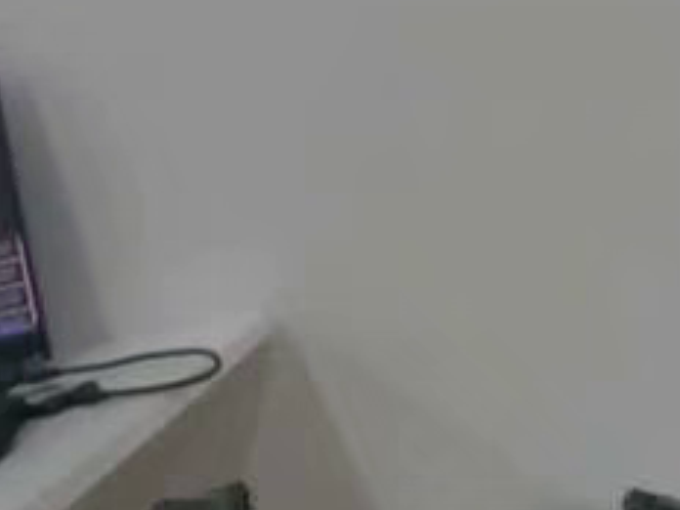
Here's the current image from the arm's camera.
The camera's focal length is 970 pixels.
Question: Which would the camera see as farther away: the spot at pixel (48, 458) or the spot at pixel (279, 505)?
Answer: the spot at pixel (279, 505)

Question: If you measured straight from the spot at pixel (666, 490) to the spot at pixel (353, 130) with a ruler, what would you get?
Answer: 13.8 inches

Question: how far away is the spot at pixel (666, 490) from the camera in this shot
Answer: 27.2 inches

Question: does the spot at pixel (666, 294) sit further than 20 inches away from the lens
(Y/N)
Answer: Y

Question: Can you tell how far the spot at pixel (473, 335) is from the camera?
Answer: 28.2 inches

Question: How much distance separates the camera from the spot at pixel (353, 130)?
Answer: 28.1 inches

